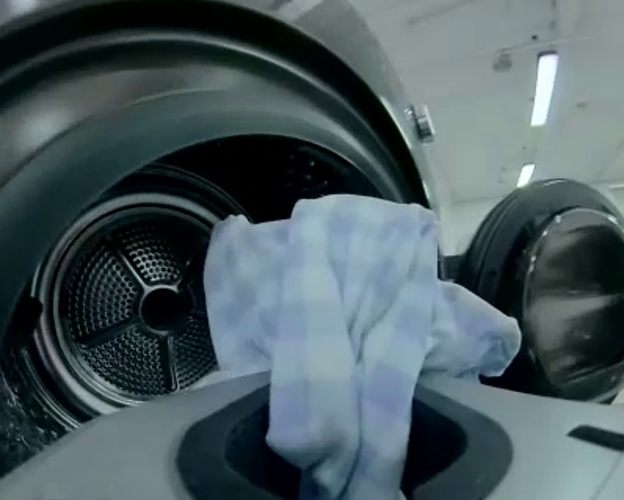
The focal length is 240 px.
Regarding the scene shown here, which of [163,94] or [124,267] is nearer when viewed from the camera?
[163,94]

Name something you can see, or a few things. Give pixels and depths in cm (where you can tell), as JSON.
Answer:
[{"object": "cloth", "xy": [347, 347]}, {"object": "steel drum", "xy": [146, 307], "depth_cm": 43.6}]

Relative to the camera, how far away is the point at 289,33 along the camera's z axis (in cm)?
10.1

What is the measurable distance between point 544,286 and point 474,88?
9.575 ft

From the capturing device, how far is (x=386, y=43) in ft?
5.446

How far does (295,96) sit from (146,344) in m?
0.533

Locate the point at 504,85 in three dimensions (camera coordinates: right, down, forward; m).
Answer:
(2.047, -1.802, 1.777)

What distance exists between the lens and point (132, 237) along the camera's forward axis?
427 millimetres

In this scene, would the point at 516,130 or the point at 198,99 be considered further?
the point at 516,130

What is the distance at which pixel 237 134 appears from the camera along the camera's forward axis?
0.320 feet

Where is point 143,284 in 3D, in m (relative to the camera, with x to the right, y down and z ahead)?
(-0.349, 0.071, 0.438)

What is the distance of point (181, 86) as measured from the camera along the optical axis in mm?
74

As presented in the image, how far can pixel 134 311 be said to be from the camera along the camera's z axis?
41.8 cm

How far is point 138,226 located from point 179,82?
1.565ft

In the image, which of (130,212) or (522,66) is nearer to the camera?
(130,212)

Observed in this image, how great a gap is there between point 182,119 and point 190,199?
48.4 centimetres

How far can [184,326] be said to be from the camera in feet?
1.605

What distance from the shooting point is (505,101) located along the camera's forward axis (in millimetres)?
1982
